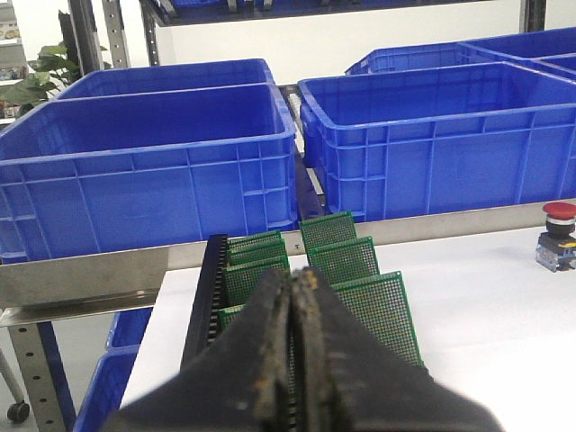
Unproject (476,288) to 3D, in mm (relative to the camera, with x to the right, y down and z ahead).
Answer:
(215, 106, 508)

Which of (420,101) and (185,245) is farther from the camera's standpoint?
(420,101)

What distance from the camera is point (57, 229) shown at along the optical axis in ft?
1.96

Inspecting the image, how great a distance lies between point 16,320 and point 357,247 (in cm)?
52.5

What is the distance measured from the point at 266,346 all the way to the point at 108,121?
851mm

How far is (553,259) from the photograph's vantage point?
0.53 metres

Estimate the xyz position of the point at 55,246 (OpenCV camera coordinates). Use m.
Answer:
(-0.319, 0.069, 0.609)

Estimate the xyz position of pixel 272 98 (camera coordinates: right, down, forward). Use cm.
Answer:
(-3.0, -17.5, 79.2)

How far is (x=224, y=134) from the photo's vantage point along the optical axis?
0.88 m

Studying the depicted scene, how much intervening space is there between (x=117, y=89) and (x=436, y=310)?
956mm

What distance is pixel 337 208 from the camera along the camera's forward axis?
2.121ft

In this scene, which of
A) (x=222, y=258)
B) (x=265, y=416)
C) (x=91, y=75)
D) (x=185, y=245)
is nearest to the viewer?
(x=265, y=416)

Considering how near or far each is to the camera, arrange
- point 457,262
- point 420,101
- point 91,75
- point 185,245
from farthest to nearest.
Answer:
point 91,75, point 420,101, point 185,245, point 457,262

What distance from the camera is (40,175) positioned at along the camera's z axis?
0.56 meters

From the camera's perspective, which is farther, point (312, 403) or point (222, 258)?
point (222, 258)

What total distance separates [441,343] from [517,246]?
0.811 feet

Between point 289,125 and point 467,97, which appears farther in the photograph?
point 467,97

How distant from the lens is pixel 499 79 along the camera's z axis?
0.89 m

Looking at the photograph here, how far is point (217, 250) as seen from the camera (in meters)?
0.45

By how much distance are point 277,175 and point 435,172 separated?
224 millimetres

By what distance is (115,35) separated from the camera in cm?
153.9

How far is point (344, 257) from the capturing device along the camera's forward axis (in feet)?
1.39

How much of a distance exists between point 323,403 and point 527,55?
1333 millimetres
